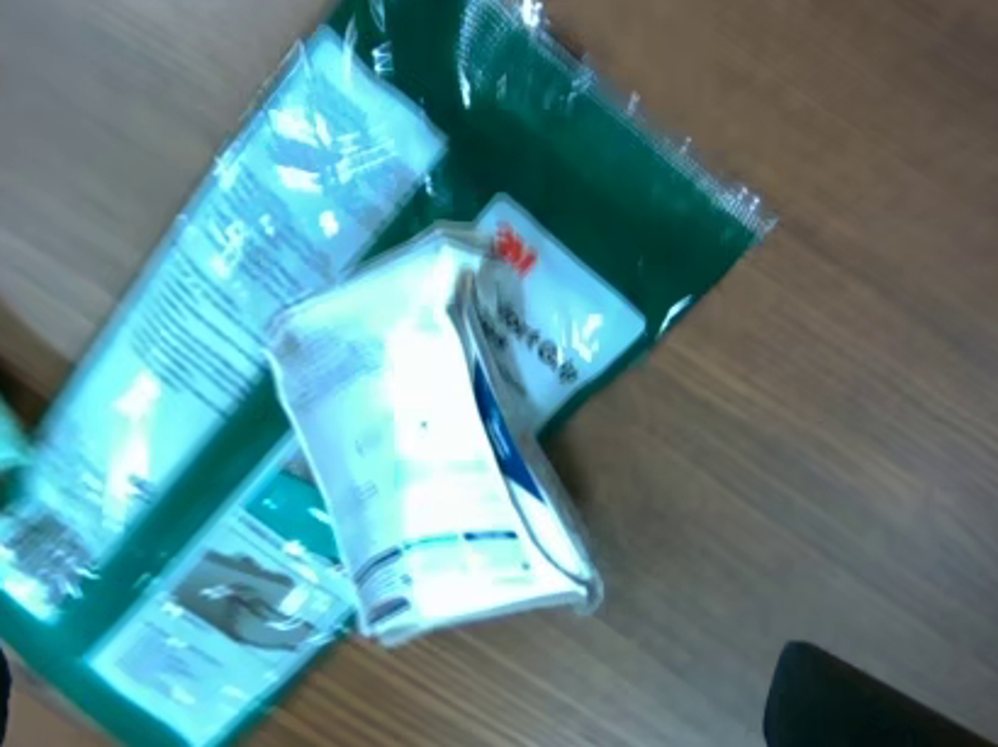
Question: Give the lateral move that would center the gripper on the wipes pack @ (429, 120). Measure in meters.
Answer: Right by 0.011 meters.

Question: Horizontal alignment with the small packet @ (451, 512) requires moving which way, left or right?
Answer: Right.

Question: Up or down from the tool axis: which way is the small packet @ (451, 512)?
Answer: Down.

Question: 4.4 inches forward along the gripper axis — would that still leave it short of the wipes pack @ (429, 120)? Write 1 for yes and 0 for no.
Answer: 1

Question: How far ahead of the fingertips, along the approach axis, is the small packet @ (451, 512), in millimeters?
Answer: 131 millimeters.

